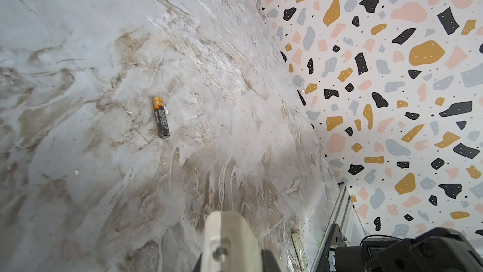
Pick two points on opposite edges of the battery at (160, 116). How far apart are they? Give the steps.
Actual span ≈ 4.5 cm
Endpoints: (157, 97), (165, 138)
Span in pixels = √((165 − 157)² + (138 − 97)²) = 42 px
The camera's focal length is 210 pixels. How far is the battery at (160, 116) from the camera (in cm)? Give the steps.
Distance = focal length × actual span / span in pixels = 210 × 4.5 / 42 = 22.5 cm
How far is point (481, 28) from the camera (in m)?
0.470
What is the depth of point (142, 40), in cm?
25.2
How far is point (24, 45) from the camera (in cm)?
16.4
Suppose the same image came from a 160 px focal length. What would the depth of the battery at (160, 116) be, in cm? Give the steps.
Distance = focal length × actual span / span in pixels = 160 × 4.5 / 42 = 17.1 cm
